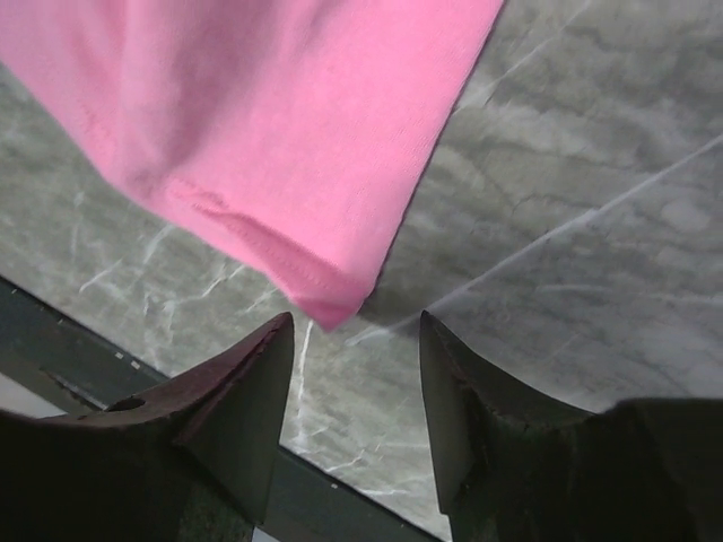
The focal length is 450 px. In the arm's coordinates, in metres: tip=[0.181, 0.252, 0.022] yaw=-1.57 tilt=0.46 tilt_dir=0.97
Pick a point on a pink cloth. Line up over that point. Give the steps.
Pink cloth: pixel (272, 124)
Where the gripper would land: (359, 317)
Error right in the picture: about -0.027 m
Error up in the picture: about 0.061 m
Picture right, in the arm's axes = (cos(yaw), sin(yaw)) = (cos(-1.57), sin(-1.57)) = (0.001, -1.000)
Picture up, in the arm's axes = (-sin(yaw), cos(yaw)) = (1.000, 0.001)
Move = error right * picture right + error up * picture up = -0.027 * (0.001, -1.000) + 0.061 * (1.000, 0.001) = (0.061, 0.027) m
Goal = tip + move = (0.181, 0.252) + (0.061, 0.027) = (0.242, 0.279) m
Distance to move = sqrt(0.061^2 + 0.027^2) = 0.067 m
Lined up already (within 0.02 m)? 0.067 >= 0.02, so no
